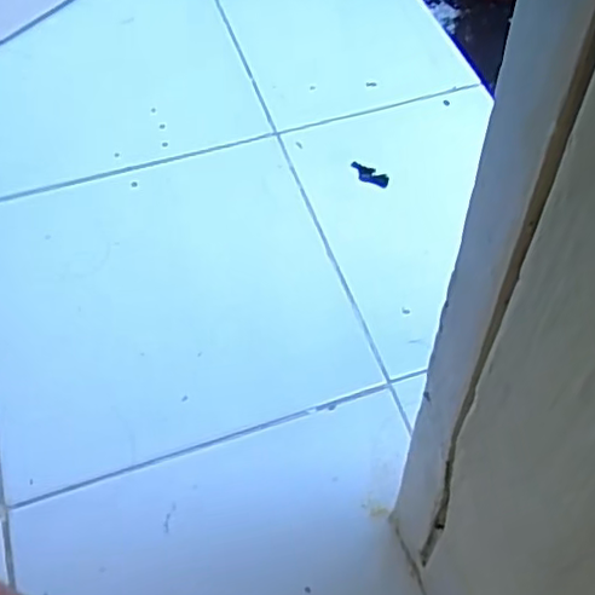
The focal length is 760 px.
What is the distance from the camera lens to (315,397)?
594 mm

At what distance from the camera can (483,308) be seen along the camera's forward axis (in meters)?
0.283

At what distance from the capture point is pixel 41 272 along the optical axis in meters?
0.671

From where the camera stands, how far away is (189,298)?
26.01 inches

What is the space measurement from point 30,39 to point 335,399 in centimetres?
56.0

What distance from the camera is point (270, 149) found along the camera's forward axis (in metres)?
0.727

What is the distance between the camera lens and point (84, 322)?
0.650 metres

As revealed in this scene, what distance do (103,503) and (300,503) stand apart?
14.1cm

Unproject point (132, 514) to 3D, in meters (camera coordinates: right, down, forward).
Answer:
(-0.117, 0.154, 0.553)

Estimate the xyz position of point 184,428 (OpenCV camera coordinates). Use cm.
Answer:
(-8.5, 9.9, 58.5)

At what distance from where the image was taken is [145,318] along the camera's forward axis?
650 mm

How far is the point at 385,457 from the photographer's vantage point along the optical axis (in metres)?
0.571

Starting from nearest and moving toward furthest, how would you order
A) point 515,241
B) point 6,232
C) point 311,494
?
1. point 515,241
2. point 311,494
3. point 6,232

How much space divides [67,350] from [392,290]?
0.899ft

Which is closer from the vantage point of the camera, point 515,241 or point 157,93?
point 515,241

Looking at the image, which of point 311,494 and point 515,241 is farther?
point 311,494

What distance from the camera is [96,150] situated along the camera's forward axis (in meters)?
0.945

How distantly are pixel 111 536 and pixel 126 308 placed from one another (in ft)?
0.632

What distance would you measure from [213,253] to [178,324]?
78mm

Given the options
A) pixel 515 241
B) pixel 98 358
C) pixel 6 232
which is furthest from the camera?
pixel 6 232

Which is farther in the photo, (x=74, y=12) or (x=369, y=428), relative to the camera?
(x=74, y=12)

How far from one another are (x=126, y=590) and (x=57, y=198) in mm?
357

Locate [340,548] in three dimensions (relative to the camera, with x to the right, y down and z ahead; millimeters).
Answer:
(30, 173, 532)
